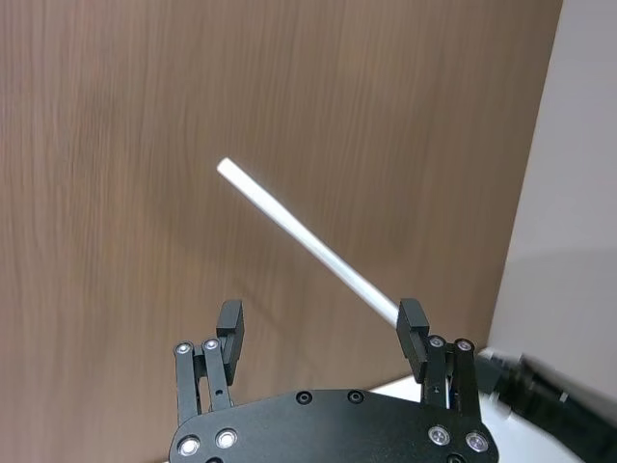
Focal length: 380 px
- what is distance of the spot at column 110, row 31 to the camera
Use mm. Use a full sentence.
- The estimated depth of the spot at column 110, row 31 from the camera is 279 mm.
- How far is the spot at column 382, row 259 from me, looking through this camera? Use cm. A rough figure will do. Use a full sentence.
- The camera sees the spot at column 382, row 259 at a depth of 51 cm.
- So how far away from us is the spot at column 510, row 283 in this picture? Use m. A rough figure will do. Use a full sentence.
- The camera sees the spot at column 510, row 283 at a depth of 0.71 m.
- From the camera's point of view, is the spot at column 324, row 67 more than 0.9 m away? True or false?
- False.
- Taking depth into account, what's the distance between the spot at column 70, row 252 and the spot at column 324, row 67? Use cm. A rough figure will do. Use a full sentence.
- The estimated distance from the spot at column 324, row 67 to the spot at column 70, row 252 is 29 cm.
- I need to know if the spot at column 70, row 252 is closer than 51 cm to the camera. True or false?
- True.
